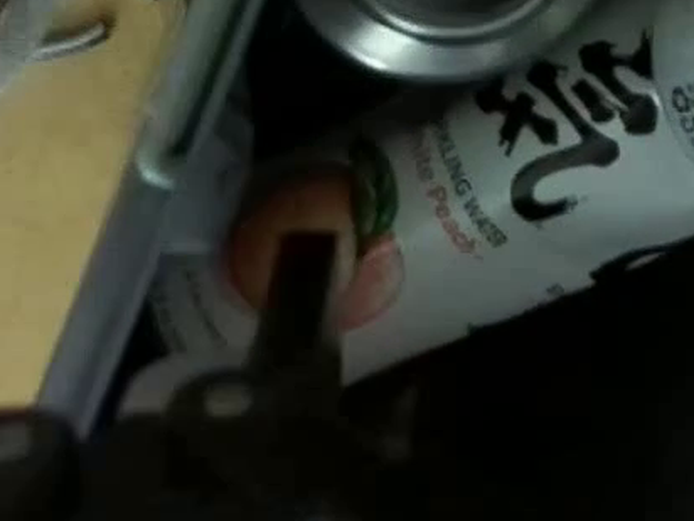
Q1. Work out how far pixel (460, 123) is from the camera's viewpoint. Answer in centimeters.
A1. Estimated at 23.5 cm.

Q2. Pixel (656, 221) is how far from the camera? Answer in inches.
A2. Its depth is about 8.9 in.

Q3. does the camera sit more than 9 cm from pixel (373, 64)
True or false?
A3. true

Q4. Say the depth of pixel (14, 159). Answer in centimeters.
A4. Pixel (14, 159) sits about 52.0 cm away.

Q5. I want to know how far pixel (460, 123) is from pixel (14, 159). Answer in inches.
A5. Estimated: 12.9 in.

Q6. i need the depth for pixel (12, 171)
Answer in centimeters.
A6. I'd estimate 52.2 cm.

